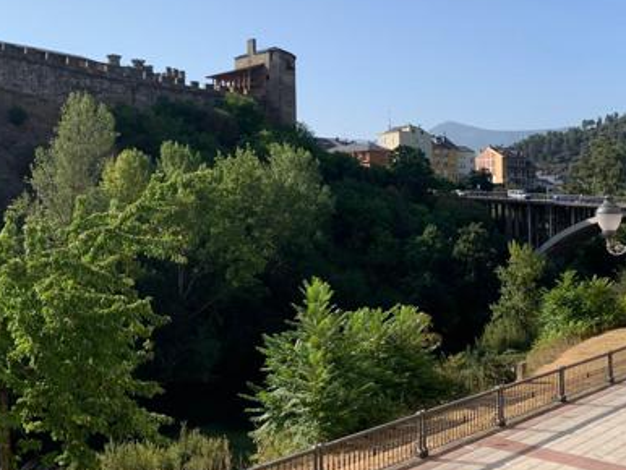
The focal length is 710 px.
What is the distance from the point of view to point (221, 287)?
41.5 metres

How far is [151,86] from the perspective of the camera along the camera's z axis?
216 feet

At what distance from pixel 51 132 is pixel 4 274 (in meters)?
48.9

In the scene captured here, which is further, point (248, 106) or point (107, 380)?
point (248, 106)

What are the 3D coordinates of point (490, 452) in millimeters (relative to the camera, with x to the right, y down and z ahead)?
(3443, 4204, 13778)

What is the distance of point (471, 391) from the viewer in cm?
2215

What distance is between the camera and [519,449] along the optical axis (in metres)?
13.9

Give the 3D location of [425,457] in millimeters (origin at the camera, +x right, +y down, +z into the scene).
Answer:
(2162, 4230, 13679)

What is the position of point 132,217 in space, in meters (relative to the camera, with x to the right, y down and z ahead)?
(-2.69, -0.27, 10.87)

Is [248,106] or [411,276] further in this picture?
[248,106]

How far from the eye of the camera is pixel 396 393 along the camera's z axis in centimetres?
1964

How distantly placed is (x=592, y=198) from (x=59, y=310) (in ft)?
194

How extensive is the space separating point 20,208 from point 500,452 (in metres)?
26.7

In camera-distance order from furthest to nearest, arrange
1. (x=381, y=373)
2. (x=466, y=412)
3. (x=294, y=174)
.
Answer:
(x=294, y=174), (x=381, y=373), (x=466, y=412)

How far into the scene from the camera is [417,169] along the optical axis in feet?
237

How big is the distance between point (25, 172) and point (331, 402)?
40532mm

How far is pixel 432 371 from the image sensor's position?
2095cm

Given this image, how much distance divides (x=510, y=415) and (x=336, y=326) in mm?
4720

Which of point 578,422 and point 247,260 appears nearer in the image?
point 578,422

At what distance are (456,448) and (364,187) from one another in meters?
52.2

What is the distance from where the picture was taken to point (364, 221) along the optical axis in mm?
57765

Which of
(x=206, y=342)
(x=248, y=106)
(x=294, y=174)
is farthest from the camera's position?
(x=248, y=106)

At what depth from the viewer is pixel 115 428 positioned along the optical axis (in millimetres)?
10206
